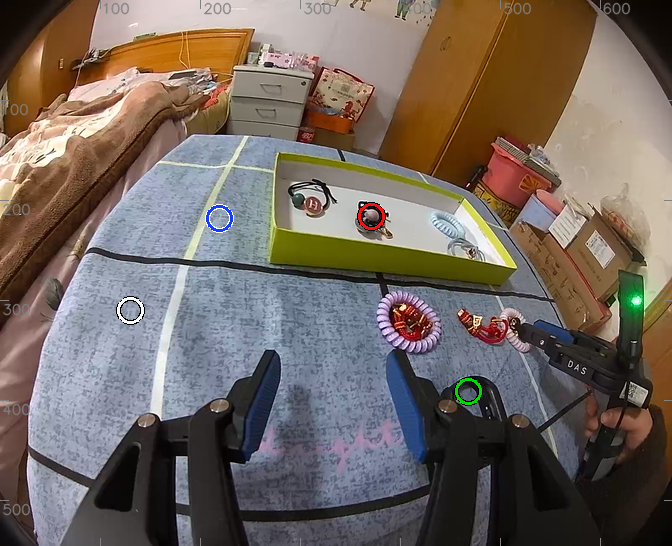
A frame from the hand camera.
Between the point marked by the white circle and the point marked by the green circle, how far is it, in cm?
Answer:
24.3 cm
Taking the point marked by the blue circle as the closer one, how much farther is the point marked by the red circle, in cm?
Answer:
4.1 cm
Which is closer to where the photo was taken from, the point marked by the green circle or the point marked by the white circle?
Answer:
The point marked by the white circle
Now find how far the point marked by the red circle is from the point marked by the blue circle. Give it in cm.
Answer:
14.5 cm
